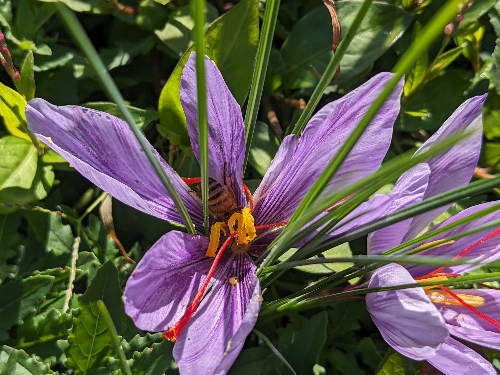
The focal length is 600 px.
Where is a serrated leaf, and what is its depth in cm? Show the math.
Location: (51, 232)
Edge pixels: (28, 211), (71, 250)
Apparent span = √((71 - 28)² + (250 - 211)²) = 58 px
Physical span ≈ 1.4 cm
Depth = focal length × physical span / apparent span = 600 × 1.4 / 58 = 14.5 cm
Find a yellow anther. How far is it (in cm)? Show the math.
Location: (453, 301)
Edge pixels: (427, 295), (483, 301)
Apparent span = √((483 - 427)² + (301 - 295)²) = 56 px
Physical span ≈ 1.2 cm
Depth = focal length × physical span / apparent span = 600 × 1.2 / 56 = 12.9 cm
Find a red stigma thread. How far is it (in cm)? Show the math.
Location: (197, 297)
Edge pixels: (170, 340), (236, 230)
Apparent span = √((236 - 170)² + (340 - 230)²) = 128 px
Physical span ≈ 2.4 cm
Depth = focal length × physical span / apparent span = 600 × 2.4 / 128 = 11.2 cm
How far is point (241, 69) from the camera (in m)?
0.14
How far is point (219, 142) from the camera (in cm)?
12.0
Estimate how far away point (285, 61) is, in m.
0.16
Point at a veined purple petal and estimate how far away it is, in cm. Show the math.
Location: (109, 157)
Edge pixels: (28, 103), (202, 221)
Apparent span = √((202 - 28)² + (221 - 103)²) = 210 px
Physical span ≈ 3.9 cm
Depth = focal length × physical span / apparent span = 600 × 3.9 / 210 = 11.1 cm
